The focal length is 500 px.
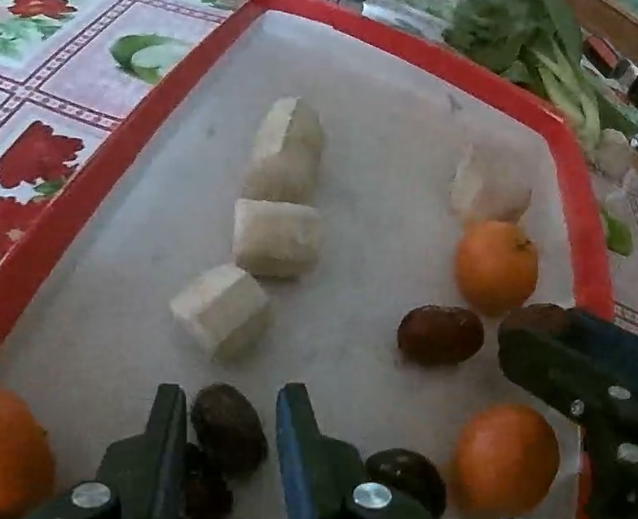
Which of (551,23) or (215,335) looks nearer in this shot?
(215,335)

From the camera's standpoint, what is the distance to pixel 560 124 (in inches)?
10.80

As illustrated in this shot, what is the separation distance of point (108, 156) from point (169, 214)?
0.032 metres

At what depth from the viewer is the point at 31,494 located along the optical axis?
94mm

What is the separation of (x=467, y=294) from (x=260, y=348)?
87 mm

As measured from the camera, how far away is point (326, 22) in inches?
10.83

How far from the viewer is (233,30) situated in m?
0.239

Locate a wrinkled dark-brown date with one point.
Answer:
(227, 428)

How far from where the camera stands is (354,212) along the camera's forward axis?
0.209m

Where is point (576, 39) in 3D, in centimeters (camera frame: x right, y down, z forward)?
(24.0, -19.3, 37.9)

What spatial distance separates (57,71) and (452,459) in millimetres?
243

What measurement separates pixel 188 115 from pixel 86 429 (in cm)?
14.4

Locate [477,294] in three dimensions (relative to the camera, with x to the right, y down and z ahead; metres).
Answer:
(0.062, 0.013, 0.189)

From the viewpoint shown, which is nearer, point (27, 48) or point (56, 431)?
point (56, 431)

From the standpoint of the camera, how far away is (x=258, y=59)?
0.258 meters

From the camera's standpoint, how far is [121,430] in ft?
0.420

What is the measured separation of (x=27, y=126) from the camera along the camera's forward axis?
185mm

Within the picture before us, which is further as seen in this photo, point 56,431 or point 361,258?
point 361,258
